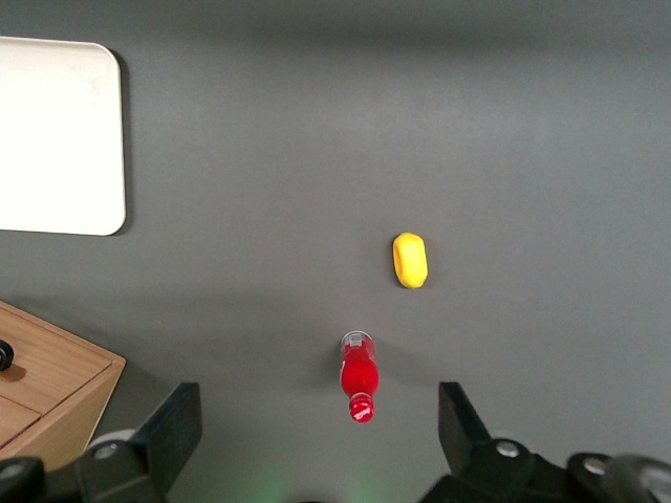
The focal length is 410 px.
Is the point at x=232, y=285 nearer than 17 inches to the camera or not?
No

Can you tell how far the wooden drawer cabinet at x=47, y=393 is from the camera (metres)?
Approximately 0.512 metres

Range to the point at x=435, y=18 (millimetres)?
Approximately 557 millimetres

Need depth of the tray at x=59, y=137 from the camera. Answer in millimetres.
Approximately 578 millimetres

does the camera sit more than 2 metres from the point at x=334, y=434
No

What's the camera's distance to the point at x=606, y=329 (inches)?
Approximately 25.6 inches

